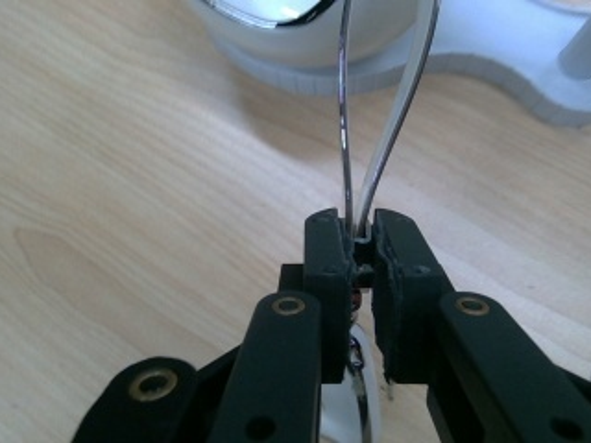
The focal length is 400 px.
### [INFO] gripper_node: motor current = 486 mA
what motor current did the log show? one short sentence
The log showed a motor current of 486 mA.

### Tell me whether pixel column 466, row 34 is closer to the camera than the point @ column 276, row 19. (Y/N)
N

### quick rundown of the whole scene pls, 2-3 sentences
A black two-jaw gripper is closed around thin, shiny silver strands over a light wood-grain tabletop. Behind it, at the top, is a rounded glossy silvery object next to a pale grey piece with a wavy edge. Part of a pale, smooth-edged object shows below the jaws.

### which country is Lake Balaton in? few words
It's in Hungary

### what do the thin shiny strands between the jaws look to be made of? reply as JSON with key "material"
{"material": "metal"}

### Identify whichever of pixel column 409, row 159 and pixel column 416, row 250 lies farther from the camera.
pixel column 409, row 159

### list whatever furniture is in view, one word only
Table

